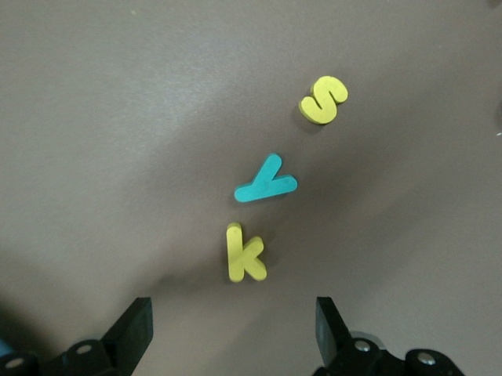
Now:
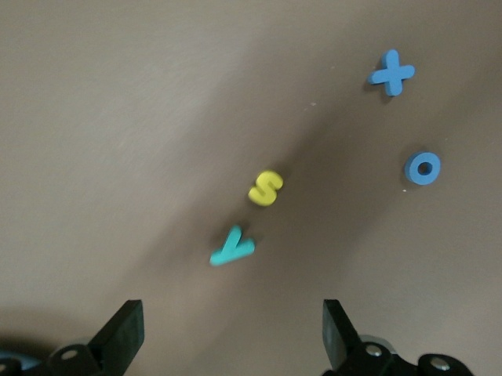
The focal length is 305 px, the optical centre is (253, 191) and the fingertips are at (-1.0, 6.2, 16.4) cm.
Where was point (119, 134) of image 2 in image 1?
out of view
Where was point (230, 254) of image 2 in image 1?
[264, 189]
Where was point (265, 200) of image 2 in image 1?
[322, 115]
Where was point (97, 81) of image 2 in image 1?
out of view
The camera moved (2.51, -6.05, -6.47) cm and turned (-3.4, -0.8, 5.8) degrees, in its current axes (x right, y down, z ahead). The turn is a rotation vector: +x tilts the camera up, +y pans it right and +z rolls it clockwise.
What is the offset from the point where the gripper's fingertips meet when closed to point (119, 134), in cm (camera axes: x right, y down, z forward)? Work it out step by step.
Same point in image 1: out of view, so can't triangulate
Estimated depth: about 21.1 cm
Right of the camera = (x - centre x) * depth / focal length = (119 - 253) * 21.1 / 305 = -9.3 cm
Down from the camera = (y - centre y) * depth / focal length = (134 - 191) * 21.1 / 305 = -3.9 cm
From the fingertips = (right, down, depth) - fingertips = (-9.3, -3.9, 21.1) - (-1.0, 6.2, 16.4) = (-8.3, -10.1, 4.7) cm
Between the fingers? no
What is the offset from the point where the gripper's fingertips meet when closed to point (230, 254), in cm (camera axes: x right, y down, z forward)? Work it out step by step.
Same point in image 1: (264, 189)
Lens distortion: small
Without the rotation = (264, 189) rotated by (3.4, 0.8, -5.8) degrees = (267, 170)
Shift in y = 170 - 254 = -84 px
Pixels from centre = 170 - 191 = -21 px
Depth = (focal length * move down - pixels from centre * move ahead) / shift = (305 * (-6.05) - (-21) * (-6.47)) / (-84) = (-1845.25 - 135.87) / (-84) = -1981.12 / (-84) = 23.6 cm
Right of the camera = (x - centre x) * depth / focal length = (230 - 253) * 23.6 / 305 = -1.8 cm
Down from the camera = (y - centre y) * depth / focal length = (254 - 191) * 23.6 / 305 = 4.9 cm
From the fingertips = (right, down, depth) - fingertips = (-1.8, 4.9, 23.6) - (-1.0, 6.2, 16.4) = (-0.8, -1.3, 7.2) cm
Between the fingers? no
